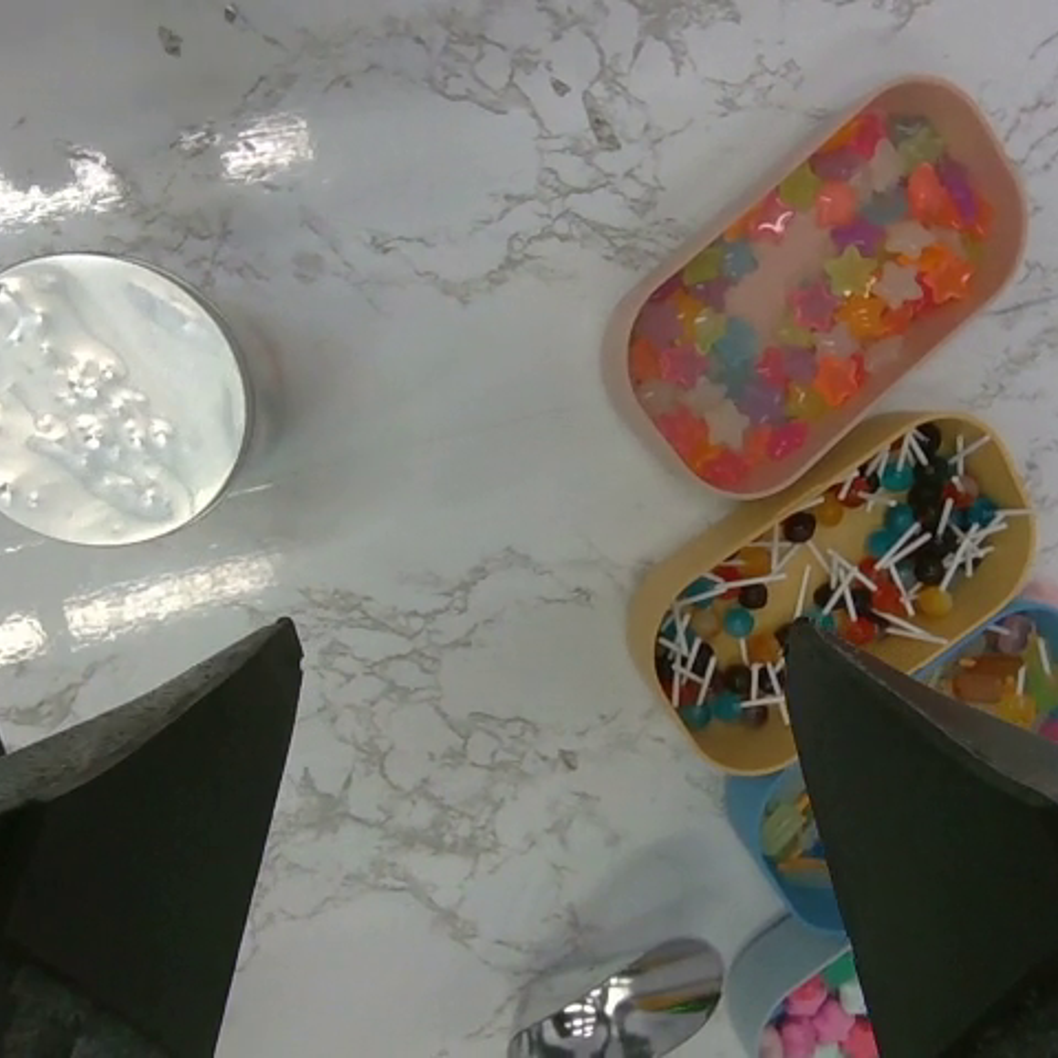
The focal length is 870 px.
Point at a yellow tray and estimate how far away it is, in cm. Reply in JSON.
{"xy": [743, 750], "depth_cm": 39.4}
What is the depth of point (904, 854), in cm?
10.1
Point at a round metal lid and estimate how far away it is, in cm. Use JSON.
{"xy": [87, 375], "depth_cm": 24.1}
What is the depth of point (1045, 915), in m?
0.072
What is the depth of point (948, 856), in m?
0.089
